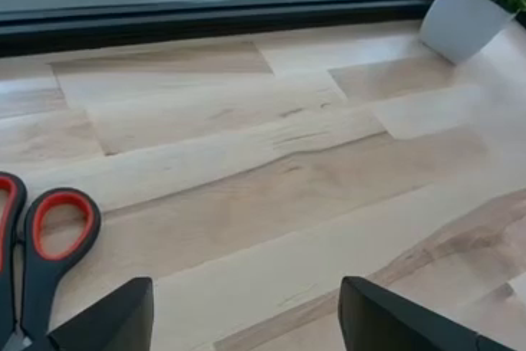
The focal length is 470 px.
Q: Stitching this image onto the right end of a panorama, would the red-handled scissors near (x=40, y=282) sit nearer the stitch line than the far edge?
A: yes
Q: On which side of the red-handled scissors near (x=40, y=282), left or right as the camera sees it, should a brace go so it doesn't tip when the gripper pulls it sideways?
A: right
